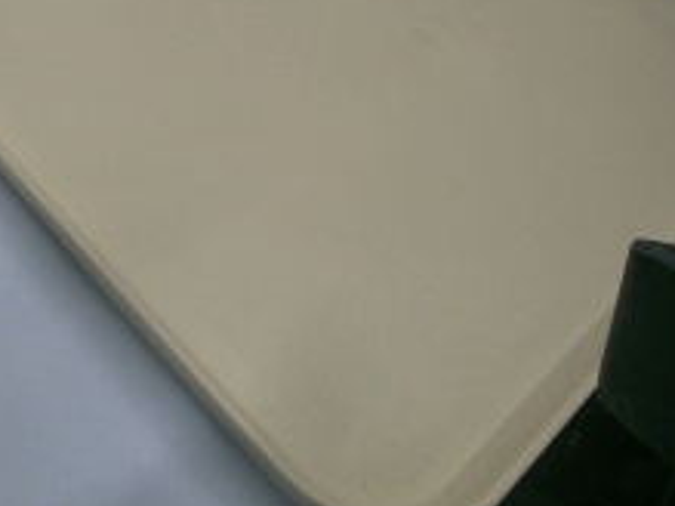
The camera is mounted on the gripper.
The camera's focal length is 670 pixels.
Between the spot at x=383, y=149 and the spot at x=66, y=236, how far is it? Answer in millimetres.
about 113 mm

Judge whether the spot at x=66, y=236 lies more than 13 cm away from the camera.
yes

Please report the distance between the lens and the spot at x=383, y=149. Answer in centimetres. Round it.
about 24 cm

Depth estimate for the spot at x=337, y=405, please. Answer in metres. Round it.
about 0.17 m

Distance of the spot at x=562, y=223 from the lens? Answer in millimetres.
about 238 mm

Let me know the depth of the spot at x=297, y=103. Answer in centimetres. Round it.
about 24 cm

